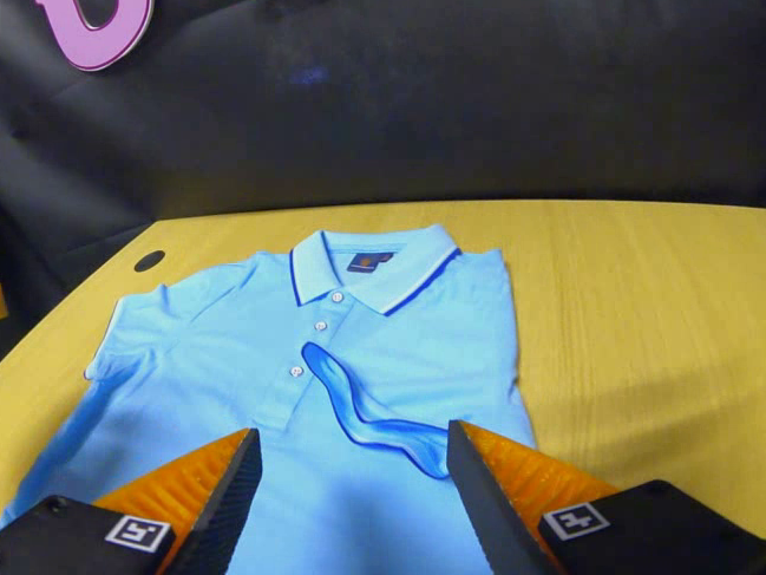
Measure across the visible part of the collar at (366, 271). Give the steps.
Real size ≈ 14.5 cm
Edges: (291, 275), (441, 268)
Size in pixels = sqrt((441 - 291)^2 + (275 - 268)^2) = 150 px
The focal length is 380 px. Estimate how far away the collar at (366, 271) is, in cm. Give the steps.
Distance from the camera = focal length * real size / size in pixels = 380 * 14.5 / 150 = 36.7 cm
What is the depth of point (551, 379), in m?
0.205
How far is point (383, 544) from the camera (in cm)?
14.8
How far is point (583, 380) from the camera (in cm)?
19.5
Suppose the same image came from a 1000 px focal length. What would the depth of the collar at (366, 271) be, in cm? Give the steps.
Distance from the camera = focal length * real size / size in pixels = 1000 * 14.5 / 150 = 96.7 cm
